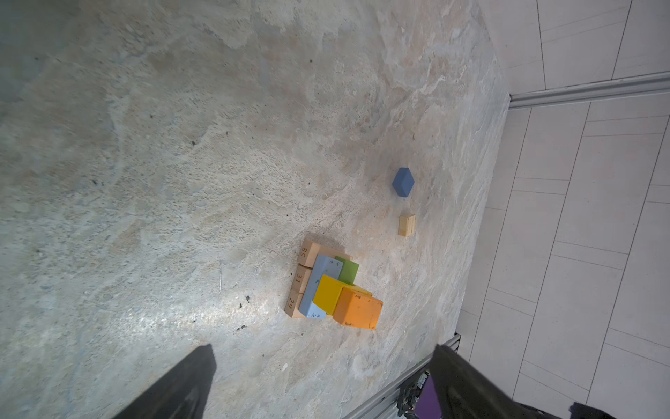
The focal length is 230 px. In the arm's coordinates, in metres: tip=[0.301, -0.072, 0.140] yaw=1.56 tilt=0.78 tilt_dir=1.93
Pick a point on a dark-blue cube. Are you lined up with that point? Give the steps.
Dark-blue cube: at (403, 182)
Where the gripper would land if it went straight down: (207, 265)
Error right in the image ≈ 0.271 m
Error up in the image ≈ 0.053 m
Image right, in the arm's axes = (cos(yaw), sin(yaw)) = (cos(1.56), sin(1.56)) = (0.011, 1.000)
Image up, in the arm's axes = (-sin(yaw), cos(yaw)) = (-1.000, 0.011)
Move = error right * image right + error up * image up = 0.271 * (0.011, 1.000) + 0.053 * (-1.000, 0.011) = (-0.050, 0.272) m
Goal = tip + move = (0.301, -0.072) + (-0.050, 0.272) = (0.251, 0.200) m
Length of the move = sqrt((-0.050)^2 + 0.272^2) = 0.277 m
Lined up (within 0.02 m)? 0.277 >= 0.02, so no
